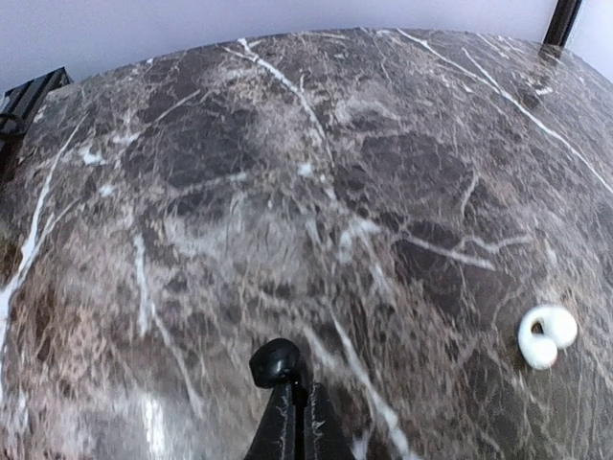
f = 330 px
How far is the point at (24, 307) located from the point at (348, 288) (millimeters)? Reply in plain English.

A string stretched from the point at (24, 307) to the point at (348, 288) would measure 146 millimetres.

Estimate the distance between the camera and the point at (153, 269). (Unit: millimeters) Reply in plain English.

The photo places the point at (153, 269) at a depth of 126 millimetres.

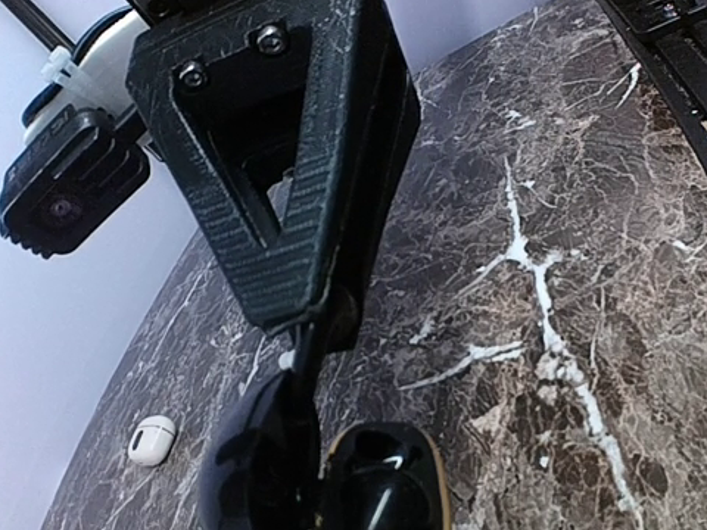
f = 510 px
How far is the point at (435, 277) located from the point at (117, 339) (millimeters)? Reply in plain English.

A string stretched from the point at (435, 277) to the point at (117, 339) would measure 574 millimetres.

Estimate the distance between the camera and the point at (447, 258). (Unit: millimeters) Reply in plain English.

The photo places the point at (447, 258) at a depth of 309 millimetres.

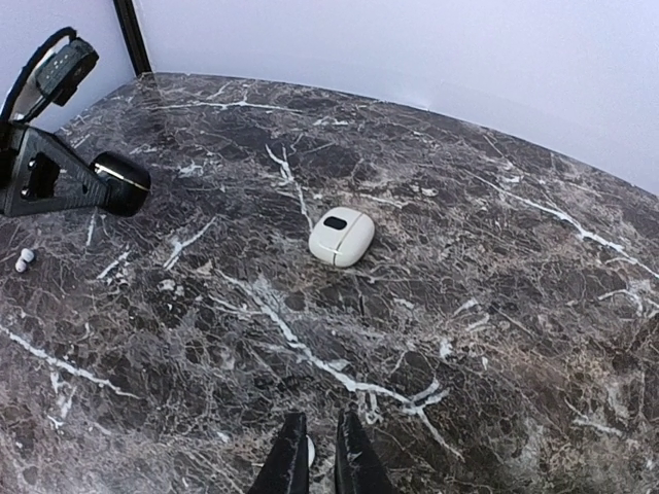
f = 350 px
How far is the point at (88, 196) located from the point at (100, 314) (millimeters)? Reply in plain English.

A string stretched from the point at (88, 196) to the point at (100, 314) would measure 105 millimetres.

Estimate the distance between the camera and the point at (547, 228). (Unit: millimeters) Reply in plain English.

The photo places the point at (547, 228) at a depth of 295 millimetres.

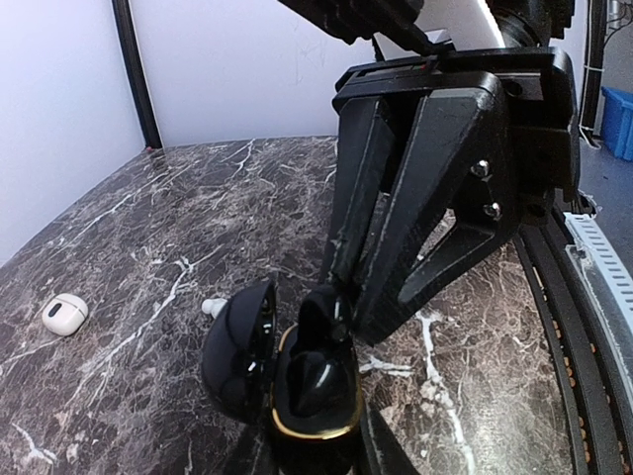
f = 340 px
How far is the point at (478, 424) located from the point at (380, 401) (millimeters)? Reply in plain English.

A string stretched from the point at (478, 424) to the point at (380, 401) would measure 66 millimetres.

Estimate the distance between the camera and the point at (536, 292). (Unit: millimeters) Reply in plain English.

The photo places the point at (536, 292) at a depth of 248 millimetres.

